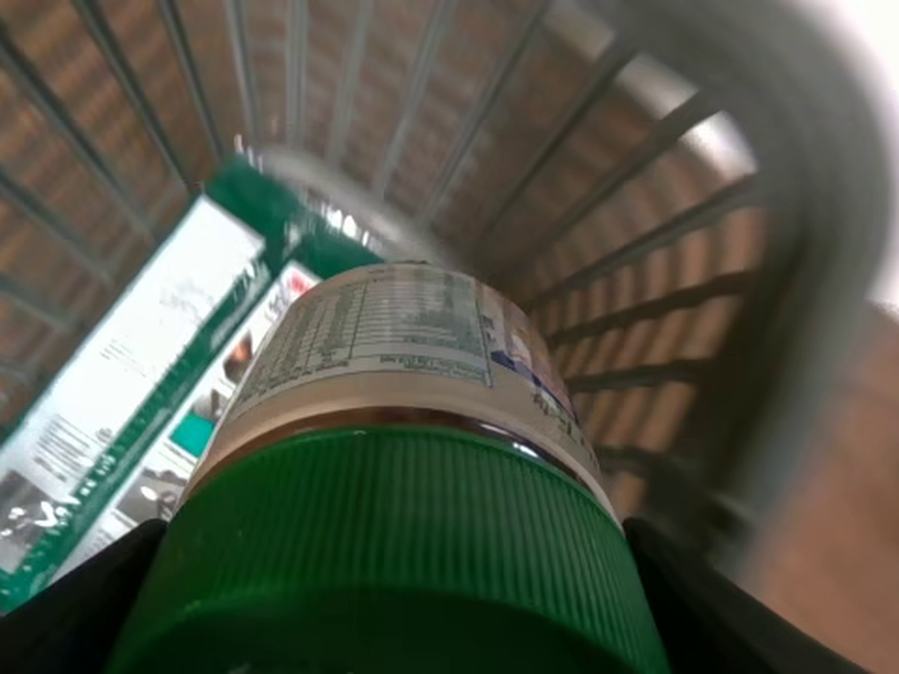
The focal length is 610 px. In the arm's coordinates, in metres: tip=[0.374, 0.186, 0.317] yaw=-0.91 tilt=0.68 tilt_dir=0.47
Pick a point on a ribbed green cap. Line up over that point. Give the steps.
Ribbed green cap: pixel (386, 549)
Spot straight below the gripper: (382, 552)
Error right in the picture ≈ -0.006 m
Error up in the picture ≈ 0.006 m
Picture right, in the arm's axes = (cos(yaw), sin(yaw)) = (cos(-0.91), sin(-0.91)) = (0.614, -0.790)
Picture up, in the arm's axes = (-sin(yaw), cos(yaw)) = (0.790, 0.614)
Move = error right × picture right + error up × picture up = -0.006 × (0.614, -0.790) + 0.006 × (0.790, 0.614) = (0.001, 0.008) m
New position = tip + move = (0.374, 0.186) + (0.001, 0.008) = (0.375, 0.194) m
Length of the move = √(0.001² + 0.008²) = 0.008 m
Lined up before moving (within 0.02 m)? 0.008 < 0.02, so yes
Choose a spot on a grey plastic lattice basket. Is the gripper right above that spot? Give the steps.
Grey plastic lattice basket: pixel (615, 152)
Spot straight below the gripper: (382, 552)
Error right in the picture ≈ 0.114 m
Error up in the picture ≈ 0.145 m
Picture right, in the arm's axes = (cos(yaw), sin(yaw)) = (cos(-0.91), sin(-0.91)) = (0.614, -0.790)
Picture up, in the arm's axes = (-sin(yaw), cos(yaw)) = (0.790, 0.614)
Move = error right × picture right + error up × picture up = 0.114 × (0.614, -0.790) + 0.145 × (0.790, 0.614) = (0.185, -0.001) m
New position = tip + move = (0.374, 0.186) + (0.185, -0.001) = (0.559, 0.185) m
Length of the move = √(0.185² + (-0.001)²) = 0.185 m
Lined up (within 0.02 m)? 0.185 ≥ 0.02, so no
